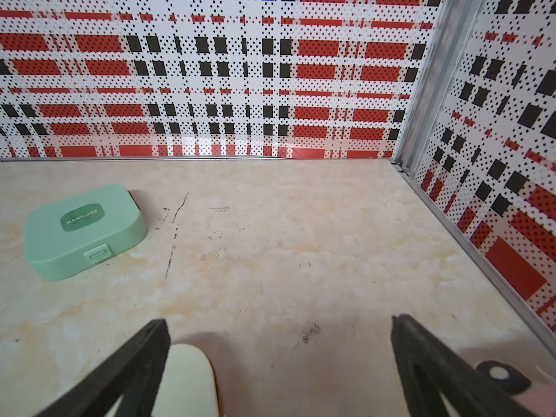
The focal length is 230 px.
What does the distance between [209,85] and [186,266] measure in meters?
0.316

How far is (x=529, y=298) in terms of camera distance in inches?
10.66

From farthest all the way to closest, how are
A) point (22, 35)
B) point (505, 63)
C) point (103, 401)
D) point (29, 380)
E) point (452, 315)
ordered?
point (22, 35) > point (505, 63) > point (452, 315) > point (29, 380) > point (103, 401)

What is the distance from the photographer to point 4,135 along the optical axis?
44.9 centimetres

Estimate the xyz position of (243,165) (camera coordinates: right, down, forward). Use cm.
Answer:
(-6.8, -7.9, 46.1)

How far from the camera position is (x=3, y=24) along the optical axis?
354mm

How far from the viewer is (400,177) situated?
448 mm

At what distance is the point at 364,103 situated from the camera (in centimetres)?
45.3

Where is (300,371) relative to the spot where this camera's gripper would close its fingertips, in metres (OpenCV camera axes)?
(0.018, 0.073, 0.096)

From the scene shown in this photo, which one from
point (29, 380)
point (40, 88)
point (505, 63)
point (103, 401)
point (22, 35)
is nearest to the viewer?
point (103, 401)

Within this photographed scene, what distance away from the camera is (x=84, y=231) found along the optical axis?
10.42 inches

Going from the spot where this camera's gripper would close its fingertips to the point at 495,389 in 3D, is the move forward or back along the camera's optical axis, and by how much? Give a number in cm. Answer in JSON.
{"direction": "back", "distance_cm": 3.3}

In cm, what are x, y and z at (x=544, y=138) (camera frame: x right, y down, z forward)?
(29.0, -7.1, 25.7)

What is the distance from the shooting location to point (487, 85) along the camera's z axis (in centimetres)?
32.0

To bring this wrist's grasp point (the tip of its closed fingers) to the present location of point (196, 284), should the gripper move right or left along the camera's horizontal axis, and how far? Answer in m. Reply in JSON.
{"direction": "left", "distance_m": 0.087}

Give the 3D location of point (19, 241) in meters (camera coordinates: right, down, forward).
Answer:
(-0.325, 0.038, 0.290)

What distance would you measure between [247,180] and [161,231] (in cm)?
16.7

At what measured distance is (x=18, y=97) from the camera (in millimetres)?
414

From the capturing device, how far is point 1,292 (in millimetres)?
235

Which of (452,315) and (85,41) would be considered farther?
(85,41)

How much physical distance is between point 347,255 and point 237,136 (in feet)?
1.062

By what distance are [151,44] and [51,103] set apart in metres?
0.224

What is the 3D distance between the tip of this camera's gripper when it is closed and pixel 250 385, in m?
0.119

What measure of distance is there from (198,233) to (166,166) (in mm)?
209

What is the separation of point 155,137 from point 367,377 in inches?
19.90

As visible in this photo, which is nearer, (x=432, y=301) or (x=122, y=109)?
(x=432, y=301)
